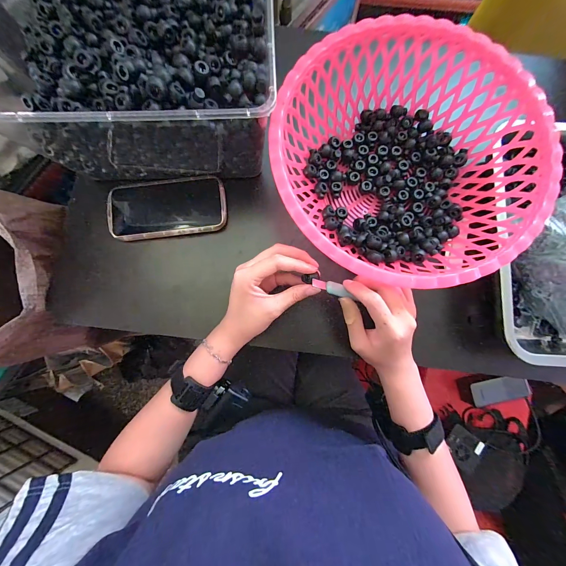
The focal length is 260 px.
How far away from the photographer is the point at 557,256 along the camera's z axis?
320mm

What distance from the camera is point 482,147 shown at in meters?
0.332

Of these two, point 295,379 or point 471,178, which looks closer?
point 471,178

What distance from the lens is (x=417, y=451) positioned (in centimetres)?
30.9

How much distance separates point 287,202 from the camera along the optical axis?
26.2cm

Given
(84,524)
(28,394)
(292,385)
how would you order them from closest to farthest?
(84,524) → (292,385) → (28,394)

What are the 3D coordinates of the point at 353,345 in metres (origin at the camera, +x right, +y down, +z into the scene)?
(0.081, 0.071, 0.293)

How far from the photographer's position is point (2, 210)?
0.346 metres

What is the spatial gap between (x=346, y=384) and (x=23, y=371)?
4.062 ft

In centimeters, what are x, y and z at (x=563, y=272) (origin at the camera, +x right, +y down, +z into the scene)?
(33.5, -1.3, 30.5)

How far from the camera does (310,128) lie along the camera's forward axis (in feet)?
1.120

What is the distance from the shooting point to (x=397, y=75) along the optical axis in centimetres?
33.7

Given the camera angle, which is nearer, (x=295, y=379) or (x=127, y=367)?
(x=295, y=379)

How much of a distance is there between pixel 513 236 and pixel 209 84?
1.150 feet

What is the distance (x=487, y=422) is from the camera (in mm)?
602

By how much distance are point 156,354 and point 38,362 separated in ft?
1.767

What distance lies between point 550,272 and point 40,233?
26.83 inches

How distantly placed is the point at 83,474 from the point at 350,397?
1.261 feet

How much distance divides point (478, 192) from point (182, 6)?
0.417m

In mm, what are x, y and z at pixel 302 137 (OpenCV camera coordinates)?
(27, -189, 335)

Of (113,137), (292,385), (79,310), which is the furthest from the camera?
(292,385)

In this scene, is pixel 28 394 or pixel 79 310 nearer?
pixel 79 310

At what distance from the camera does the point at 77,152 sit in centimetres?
29.5
